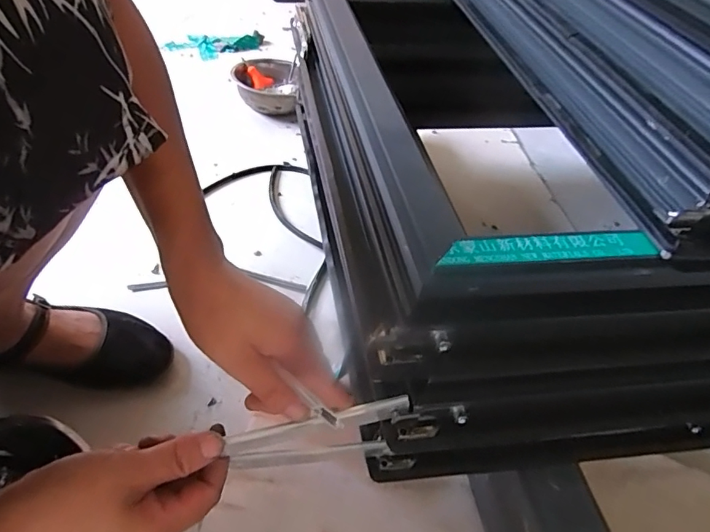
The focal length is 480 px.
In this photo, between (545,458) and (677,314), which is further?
(545,458)

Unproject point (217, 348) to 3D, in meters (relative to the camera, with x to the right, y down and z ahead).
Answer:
(-0.085, 0.050, 0.294)

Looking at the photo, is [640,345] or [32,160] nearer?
[32,160]

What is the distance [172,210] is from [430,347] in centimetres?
18.5

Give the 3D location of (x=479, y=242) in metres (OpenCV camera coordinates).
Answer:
(0.073, -0.015, 0.299)

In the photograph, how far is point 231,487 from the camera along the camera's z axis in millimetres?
452

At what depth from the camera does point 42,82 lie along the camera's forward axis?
0.192 m

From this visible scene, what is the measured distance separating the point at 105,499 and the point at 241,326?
121mm

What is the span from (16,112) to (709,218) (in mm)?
381

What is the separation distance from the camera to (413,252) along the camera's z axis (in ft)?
0.976

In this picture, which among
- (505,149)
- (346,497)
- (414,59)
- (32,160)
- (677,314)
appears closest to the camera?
(32,160)

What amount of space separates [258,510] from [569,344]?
12.01 inches

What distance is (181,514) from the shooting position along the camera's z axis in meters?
0.292

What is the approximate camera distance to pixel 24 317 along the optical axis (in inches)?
17.56

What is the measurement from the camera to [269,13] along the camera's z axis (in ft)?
4.339

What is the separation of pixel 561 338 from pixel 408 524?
9.95 inches

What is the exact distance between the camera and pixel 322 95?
51.4 cm

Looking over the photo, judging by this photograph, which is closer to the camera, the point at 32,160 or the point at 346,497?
the point at 32,160

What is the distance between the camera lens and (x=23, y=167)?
0.701ft

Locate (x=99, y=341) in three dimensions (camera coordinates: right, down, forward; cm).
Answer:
(-28.0, 8.3, 50.8)

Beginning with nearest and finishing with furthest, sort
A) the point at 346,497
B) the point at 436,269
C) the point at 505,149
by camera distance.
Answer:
the point at 436,269 < the point at 346,497 < the point at 505,149

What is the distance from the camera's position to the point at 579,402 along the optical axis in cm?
36.6

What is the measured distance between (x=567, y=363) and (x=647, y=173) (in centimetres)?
14.3
